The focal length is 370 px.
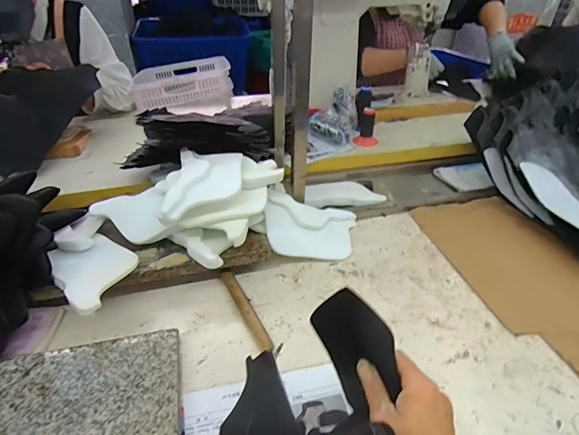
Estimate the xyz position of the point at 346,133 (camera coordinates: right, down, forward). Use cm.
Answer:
(15.0, -22.1, 98.0)

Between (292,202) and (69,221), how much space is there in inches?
16.66

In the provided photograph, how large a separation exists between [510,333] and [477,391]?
0.129 m

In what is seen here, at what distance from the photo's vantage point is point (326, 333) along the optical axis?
34.4 cm

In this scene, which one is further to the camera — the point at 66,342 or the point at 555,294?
the point at 555,294

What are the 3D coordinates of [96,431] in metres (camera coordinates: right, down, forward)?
(-0.233, 0.258, 0.443)

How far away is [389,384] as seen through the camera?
0.291 meters

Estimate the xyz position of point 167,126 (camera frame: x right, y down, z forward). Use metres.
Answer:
(-0.234, -0.175, 0.705)

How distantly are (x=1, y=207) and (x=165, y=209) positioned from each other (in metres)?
0.242

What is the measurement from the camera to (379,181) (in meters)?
0.972

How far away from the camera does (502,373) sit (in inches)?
21.12

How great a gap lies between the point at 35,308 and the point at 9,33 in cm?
68.9

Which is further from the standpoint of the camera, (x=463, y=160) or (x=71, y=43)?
(x=71, y=43)

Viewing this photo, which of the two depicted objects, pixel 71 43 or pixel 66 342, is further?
pixel 71 43

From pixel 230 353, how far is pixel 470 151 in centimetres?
81.2

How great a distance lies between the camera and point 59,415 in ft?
1.496

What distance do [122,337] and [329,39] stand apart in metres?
0.935

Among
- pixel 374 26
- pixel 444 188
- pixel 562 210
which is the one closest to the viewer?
pixel 562 210

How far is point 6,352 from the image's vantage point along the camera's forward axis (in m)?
0.519

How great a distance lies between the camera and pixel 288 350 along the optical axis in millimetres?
564

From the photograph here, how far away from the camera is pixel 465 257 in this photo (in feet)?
2.422

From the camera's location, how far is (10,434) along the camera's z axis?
43.7 cm

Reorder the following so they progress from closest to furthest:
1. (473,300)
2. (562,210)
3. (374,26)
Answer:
(473,300) → (562,210) → (374,26)
